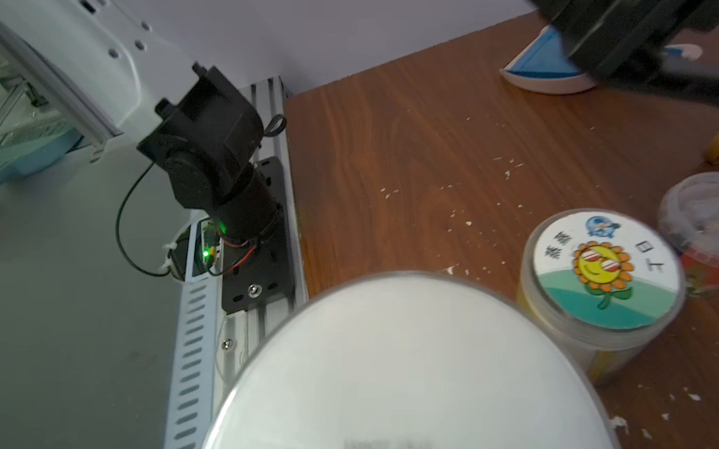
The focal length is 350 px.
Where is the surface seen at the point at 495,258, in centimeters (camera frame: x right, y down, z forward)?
(12.9, 3.0, 31.6)

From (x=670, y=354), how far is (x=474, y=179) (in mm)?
227

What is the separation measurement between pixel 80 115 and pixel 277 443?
0.70 m

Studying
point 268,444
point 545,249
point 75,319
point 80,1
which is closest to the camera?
point 268,444

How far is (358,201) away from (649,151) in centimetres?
31.7

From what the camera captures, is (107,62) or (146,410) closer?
(107,62)

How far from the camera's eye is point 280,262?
36.2 cm

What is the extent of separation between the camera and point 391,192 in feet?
1.32

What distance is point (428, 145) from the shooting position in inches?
17.22

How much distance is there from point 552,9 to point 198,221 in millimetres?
407

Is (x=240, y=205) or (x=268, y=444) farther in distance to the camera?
(x=240, y=205)

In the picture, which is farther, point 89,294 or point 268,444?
point 89,294

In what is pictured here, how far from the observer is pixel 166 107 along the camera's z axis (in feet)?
0.91

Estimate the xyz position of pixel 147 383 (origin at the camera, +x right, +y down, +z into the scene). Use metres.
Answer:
(-0.190, 0.135, 0.322)

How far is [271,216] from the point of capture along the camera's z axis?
38.5cm

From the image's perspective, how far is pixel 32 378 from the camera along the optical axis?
1.170ft

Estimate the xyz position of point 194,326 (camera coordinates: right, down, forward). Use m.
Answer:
(-0.160, 0.094, 0.348)

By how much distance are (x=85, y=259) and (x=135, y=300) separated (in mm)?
116

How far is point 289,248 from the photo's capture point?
377mm

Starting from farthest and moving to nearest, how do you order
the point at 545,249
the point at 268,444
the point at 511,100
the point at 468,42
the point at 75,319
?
1. the point at 468,42
2. the point at 511,100
3. the point at 75,319
4. the point at 545,249
5. the point at 268,444

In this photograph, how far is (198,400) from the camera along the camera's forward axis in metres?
0.30

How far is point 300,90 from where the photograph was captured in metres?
0.63

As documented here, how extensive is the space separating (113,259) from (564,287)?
0.48 meters
